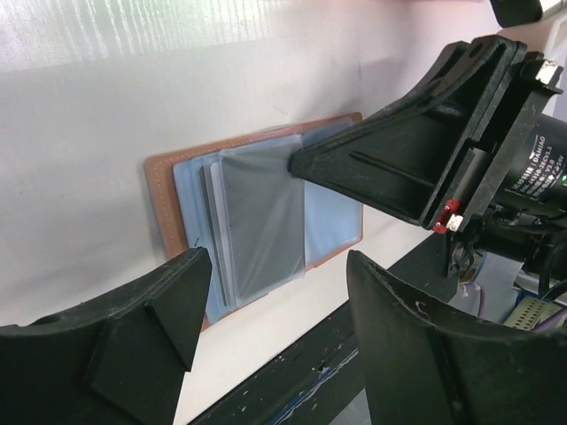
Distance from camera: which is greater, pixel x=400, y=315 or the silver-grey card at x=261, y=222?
the silver-grey card at x=261, y=222
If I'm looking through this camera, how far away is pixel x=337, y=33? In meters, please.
Maybe 0.22 meters.
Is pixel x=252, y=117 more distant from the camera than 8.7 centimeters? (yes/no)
yes
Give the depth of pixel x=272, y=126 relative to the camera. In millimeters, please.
Maybe 203 millimeters.
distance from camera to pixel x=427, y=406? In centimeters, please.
Approximately 7 centimeters.
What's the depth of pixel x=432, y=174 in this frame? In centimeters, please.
Close to 19 centimeters.
